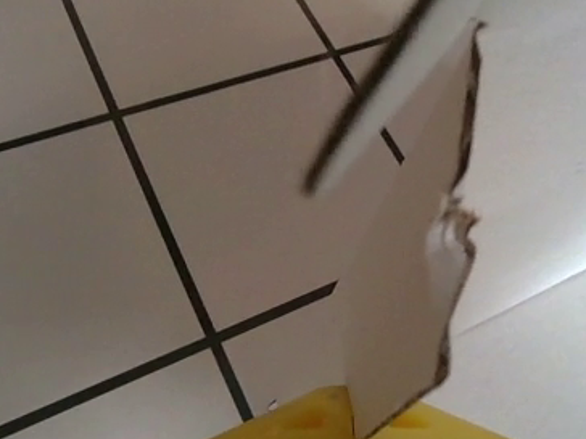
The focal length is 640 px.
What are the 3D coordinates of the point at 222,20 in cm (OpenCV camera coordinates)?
(-3.2, -9.1, 28.8)

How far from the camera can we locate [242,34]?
0.935ft

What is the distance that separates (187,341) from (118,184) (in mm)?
67

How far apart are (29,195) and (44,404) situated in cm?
7.6

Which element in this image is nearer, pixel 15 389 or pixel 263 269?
pixel 15 389

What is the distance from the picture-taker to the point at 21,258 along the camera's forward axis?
8.88 inches

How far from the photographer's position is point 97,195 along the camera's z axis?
240mm

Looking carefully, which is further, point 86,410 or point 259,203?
point 259,203

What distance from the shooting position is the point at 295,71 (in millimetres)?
279

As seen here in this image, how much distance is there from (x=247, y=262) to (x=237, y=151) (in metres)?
0.048

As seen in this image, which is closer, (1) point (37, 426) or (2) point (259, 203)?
(1) point (37, 426)

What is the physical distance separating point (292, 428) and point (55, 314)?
0.524 feet

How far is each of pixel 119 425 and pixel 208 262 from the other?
0.199ft

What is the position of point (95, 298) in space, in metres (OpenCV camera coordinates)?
(-0.066, 0.026, 0.222)

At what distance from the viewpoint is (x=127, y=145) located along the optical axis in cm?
25.1

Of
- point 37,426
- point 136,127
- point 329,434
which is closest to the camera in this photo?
point 329,434

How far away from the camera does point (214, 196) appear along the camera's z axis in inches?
9.67

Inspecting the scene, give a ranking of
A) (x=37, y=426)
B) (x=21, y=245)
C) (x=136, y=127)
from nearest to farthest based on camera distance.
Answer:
1. (x=37, y=426)
2. (x=21, y=245)
3. (x=136, y=127)

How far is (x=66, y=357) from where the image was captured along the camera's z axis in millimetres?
212

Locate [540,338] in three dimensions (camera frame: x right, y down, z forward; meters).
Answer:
(0.093, 0.045, 0.235)

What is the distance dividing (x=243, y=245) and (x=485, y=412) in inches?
4.10

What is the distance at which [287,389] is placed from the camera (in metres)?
0.215

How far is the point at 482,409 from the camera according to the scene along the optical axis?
0.721ft
